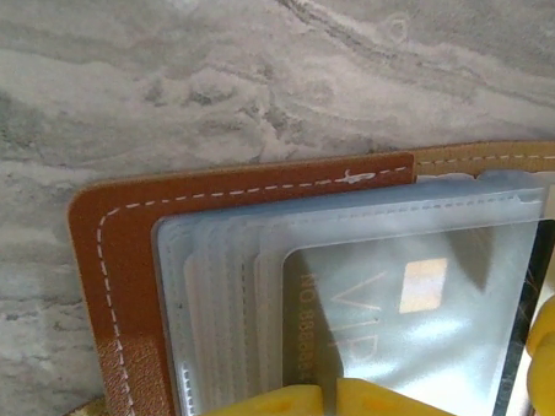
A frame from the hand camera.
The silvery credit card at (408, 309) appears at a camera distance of 8.6 centimeters.
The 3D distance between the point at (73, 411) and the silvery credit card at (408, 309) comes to 6.3 centimeters.
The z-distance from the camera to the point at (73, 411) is 8.8 centimeters.
